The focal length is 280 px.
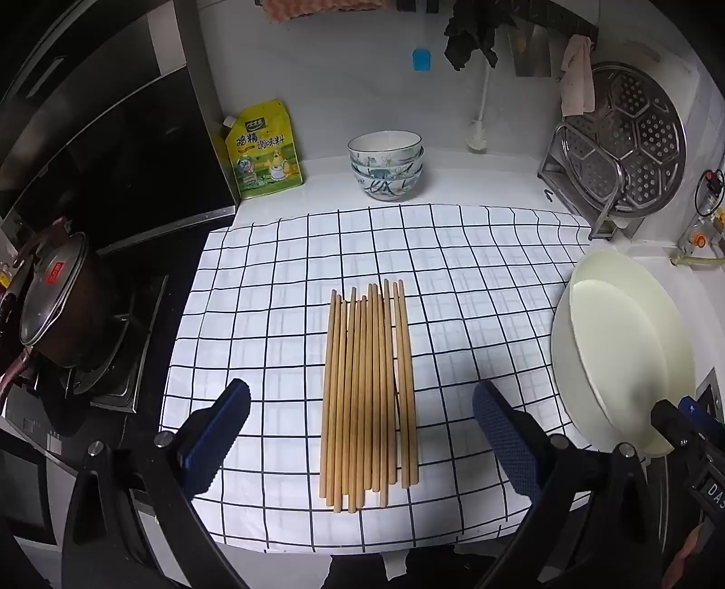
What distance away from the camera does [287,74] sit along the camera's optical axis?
0.33 metres

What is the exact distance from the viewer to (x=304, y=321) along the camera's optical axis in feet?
1.06

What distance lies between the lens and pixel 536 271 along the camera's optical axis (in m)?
0.35

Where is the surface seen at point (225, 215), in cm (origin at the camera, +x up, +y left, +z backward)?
(16.4, 25.4, -45.4)

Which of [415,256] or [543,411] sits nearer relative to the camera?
[543,411]

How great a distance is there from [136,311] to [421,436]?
45.5 centimetres

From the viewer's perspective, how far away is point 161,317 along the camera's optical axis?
338 millimetres

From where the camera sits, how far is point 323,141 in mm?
451

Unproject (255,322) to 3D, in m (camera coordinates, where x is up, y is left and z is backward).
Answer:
(-0.023, 0.131, -0.324)

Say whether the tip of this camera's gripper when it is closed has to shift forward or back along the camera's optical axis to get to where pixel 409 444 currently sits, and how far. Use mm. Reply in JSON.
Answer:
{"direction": "forward", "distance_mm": 111}

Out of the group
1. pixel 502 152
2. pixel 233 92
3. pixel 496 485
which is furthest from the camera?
pixel 502 152

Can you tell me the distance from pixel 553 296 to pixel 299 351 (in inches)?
13.81

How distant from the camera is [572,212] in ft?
1.40

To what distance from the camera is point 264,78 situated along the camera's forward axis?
33.0cm

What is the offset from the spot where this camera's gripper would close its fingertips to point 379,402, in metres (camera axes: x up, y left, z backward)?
(-0.063, -0.018, -0.135)

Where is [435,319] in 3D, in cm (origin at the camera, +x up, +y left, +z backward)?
(-1.8, -8.6, -31.7)

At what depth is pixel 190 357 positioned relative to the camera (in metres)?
0.29

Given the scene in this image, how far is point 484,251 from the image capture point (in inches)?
14.74

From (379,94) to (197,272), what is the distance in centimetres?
42.1

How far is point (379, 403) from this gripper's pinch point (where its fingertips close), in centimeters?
14.9

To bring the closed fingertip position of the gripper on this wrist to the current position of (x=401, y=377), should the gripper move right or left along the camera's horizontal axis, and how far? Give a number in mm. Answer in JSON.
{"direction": "right", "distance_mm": 42}

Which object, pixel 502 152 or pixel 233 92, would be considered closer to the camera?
pixel 233 92

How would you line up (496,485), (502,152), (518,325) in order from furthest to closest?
(502,152) → (518,325) → (496,485)

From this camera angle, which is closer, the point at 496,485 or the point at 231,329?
the point at 496,485

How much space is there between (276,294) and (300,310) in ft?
0.14

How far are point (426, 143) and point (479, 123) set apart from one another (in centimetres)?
11.7

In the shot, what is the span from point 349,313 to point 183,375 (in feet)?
0.72
